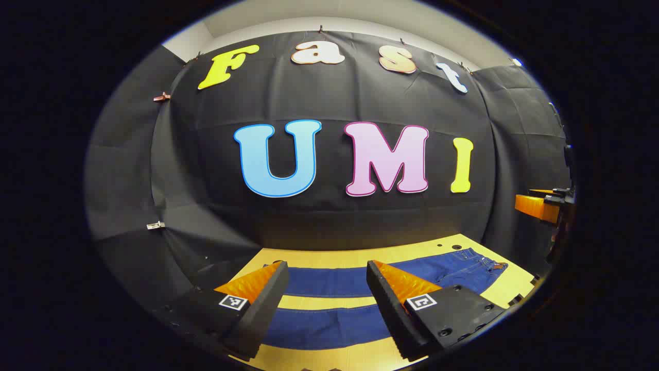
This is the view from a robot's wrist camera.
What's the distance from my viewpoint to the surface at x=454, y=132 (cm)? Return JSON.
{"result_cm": 50.7}
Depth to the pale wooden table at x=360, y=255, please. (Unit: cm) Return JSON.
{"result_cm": 67.2}
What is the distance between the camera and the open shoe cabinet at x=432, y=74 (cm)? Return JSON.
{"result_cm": null}
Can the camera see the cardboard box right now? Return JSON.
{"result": false}
